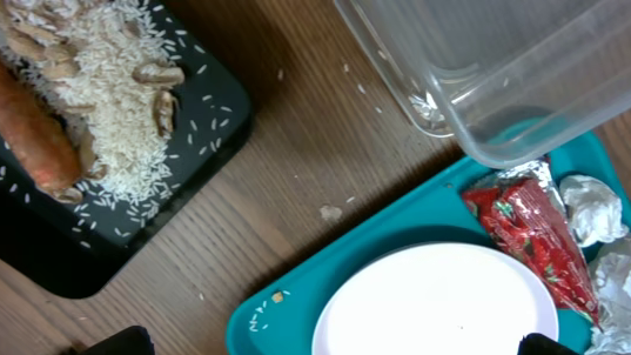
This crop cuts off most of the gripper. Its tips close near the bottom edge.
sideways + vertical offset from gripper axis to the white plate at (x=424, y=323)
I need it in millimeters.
70 millimeters right / 138 millimeters down
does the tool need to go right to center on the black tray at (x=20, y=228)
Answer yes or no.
no
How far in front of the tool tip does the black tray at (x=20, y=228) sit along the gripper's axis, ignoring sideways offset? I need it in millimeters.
approx. 153 millimeters
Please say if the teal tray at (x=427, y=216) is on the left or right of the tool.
right
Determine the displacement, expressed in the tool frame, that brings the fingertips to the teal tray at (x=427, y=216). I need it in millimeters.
64 millimeters right / 49 millimeters down / 170 millimeters forward
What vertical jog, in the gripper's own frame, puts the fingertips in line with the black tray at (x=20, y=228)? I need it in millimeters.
50 millimeters down
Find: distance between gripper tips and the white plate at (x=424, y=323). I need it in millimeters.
approx. 222 millimeters
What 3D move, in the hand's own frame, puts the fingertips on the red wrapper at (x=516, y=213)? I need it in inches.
4.5 inches right / 1.4 inches down / 5.8 inches forward
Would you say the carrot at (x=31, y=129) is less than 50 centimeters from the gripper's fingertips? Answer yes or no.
yes
